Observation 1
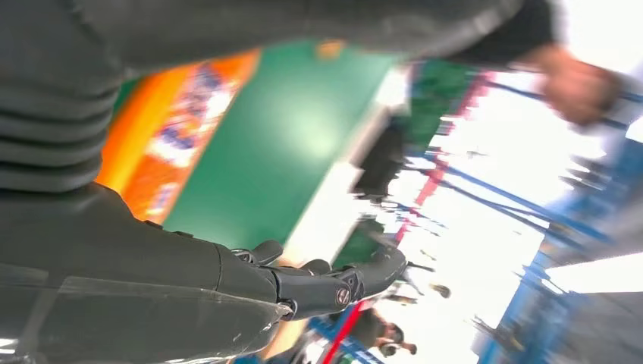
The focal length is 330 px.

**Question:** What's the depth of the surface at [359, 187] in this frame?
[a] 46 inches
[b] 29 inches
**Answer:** [a]

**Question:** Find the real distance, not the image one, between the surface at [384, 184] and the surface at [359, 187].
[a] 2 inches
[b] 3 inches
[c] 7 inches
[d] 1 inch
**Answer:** [b]

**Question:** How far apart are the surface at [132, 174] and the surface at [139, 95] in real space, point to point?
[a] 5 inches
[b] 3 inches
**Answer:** [b]

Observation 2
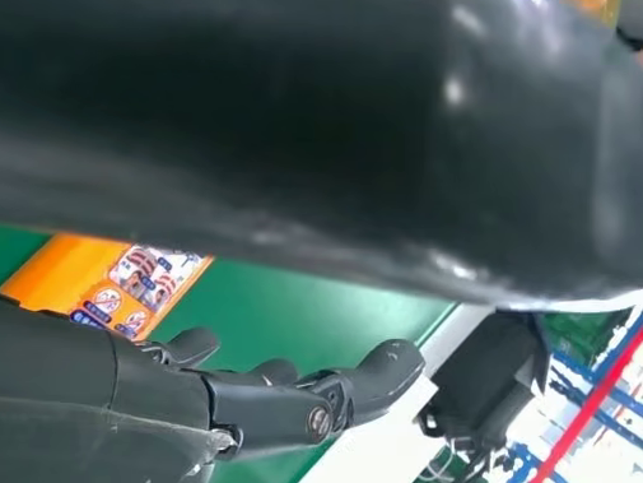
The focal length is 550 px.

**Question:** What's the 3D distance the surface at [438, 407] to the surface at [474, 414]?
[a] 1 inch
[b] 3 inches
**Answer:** [b]

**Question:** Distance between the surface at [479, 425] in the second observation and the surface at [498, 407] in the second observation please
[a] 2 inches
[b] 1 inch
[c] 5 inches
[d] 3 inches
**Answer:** [a]

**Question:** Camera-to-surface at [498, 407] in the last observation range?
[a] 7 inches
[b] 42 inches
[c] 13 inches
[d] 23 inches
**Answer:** [b]

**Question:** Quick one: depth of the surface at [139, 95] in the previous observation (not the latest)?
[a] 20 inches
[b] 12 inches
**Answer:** [b]

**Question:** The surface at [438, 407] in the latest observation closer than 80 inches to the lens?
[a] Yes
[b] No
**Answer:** [a]

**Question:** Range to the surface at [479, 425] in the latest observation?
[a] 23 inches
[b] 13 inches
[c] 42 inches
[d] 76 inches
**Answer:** [c]

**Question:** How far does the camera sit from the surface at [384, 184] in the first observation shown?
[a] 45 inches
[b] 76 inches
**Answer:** [a]

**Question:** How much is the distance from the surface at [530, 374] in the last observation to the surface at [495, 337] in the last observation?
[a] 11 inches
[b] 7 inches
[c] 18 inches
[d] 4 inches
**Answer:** [d]

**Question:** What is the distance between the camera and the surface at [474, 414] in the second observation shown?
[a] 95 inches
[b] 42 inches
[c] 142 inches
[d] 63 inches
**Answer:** [b]

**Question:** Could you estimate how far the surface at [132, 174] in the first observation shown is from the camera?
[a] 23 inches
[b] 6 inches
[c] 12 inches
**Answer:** [c]

